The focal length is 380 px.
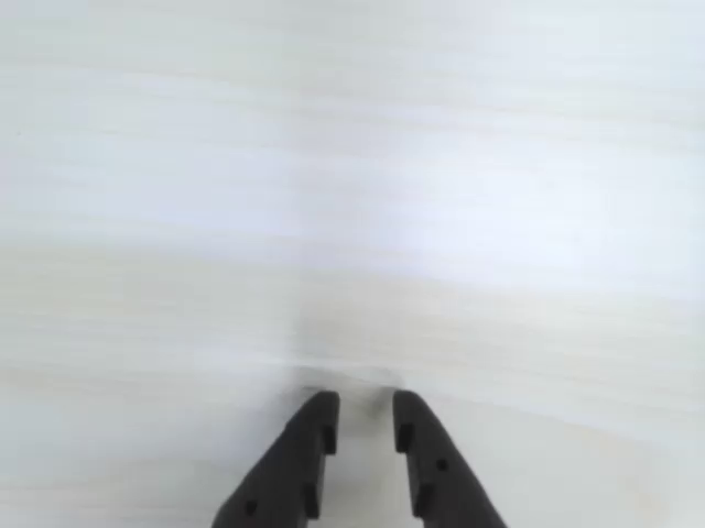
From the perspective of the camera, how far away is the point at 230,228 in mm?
131

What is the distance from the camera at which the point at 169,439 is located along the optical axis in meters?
0.133

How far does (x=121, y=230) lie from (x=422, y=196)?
0.340 ft

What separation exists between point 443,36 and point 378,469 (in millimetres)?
147

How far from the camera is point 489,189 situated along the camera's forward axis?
12.8 cm

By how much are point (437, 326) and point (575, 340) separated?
0.150 ft

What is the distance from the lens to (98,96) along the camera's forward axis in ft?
0.433

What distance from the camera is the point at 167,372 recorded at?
0.132 meters

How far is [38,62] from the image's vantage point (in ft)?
0.435

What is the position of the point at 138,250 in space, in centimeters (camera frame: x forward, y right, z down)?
(13.2, -6.3, -1.3)

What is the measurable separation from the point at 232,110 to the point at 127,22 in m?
0.048

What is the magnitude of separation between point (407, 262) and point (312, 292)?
34 millimetres

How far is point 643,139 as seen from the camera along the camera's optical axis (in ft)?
0.415

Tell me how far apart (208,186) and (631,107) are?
0.475ft

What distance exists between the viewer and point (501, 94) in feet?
0.420

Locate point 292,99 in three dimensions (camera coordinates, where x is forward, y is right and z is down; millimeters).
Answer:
(130, -10, -64)

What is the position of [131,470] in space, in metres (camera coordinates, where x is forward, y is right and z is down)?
(0.133, -0.066, 0.063)

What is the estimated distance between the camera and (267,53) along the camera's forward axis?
0.130 m
